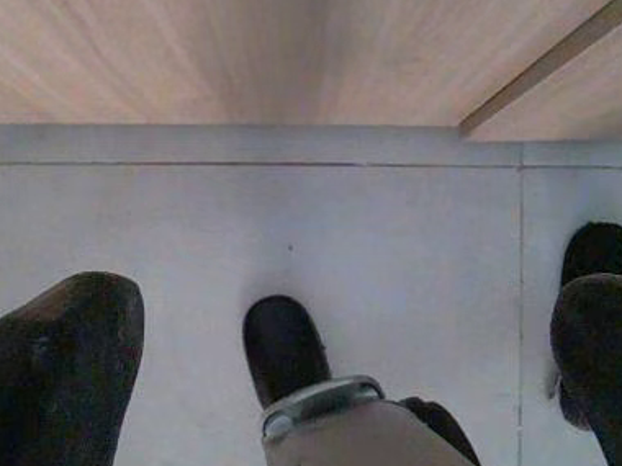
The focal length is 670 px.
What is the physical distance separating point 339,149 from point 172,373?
26.3cm

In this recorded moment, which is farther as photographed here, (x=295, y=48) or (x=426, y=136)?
(x=426, y=136)

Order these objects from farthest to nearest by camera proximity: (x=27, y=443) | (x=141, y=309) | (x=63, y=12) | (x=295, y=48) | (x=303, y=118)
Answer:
(x=303, y=118) > (x=295, y=48) > (x=63, y=12) > (x=141, y=309) > (x=27, y=443)

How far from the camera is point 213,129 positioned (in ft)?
2.059

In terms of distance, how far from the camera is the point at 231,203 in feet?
2.066

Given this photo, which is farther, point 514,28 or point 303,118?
point 303,118

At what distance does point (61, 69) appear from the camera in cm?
41.0

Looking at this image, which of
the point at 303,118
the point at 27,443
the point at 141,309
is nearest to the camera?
the point at 27,443

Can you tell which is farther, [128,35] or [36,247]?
[36,247]

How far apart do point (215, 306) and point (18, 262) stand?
18.7cm

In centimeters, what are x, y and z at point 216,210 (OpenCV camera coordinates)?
(-9.0, -2.1, 62.9)

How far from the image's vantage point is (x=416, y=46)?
372 mm

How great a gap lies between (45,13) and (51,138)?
1.056ft

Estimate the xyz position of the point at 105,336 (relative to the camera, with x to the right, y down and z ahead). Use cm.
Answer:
(-2.6, 1.3, 8.4)

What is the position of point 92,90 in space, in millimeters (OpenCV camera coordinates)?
(-154, -99, 470)

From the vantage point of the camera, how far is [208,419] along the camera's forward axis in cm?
62.9

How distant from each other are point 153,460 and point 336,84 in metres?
0.396

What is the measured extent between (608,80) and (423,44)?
12.5 centimetres

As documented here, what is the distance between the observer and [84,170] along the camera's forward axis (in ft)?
2.042

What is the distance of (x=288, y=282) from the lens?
63.4 centimetres

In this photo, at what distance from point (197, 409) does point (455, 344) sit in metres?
0.254

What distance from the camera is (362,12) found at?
0.321 metres

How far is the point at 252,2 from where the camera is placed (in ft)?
1.011
